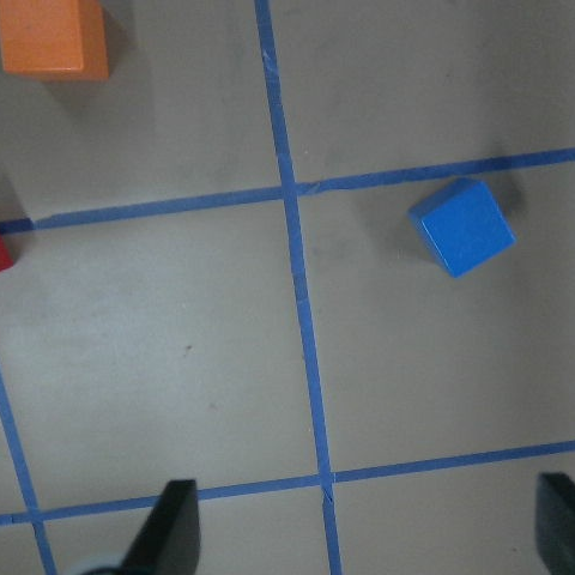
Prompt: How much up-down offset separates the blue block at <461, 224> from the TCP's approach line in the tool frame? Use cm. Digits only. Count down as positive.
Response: -7.6

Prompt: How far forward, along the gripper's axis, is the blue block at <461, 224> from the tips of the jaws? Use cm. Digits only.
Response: 22.3

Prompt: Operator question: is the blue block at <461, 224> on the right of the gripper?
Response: Yes.

